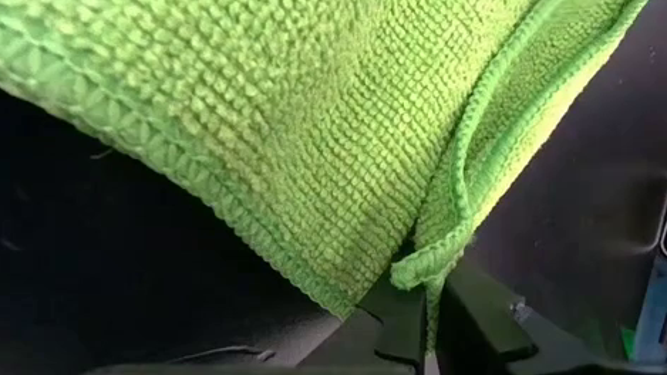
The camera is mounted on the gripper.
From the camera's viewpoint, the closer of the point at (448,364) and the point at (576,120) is the point at (448,364).
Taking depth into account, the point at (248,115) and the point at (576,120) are 4.8 inches apart.
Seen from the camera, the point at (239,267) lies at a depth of 3.4 inches.
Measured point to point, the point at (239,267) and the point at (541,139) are 3.0 inches apart.
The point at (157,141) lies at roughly 2.6 inches from the camera.
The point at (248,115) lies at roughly 2.9 inches from the camera.
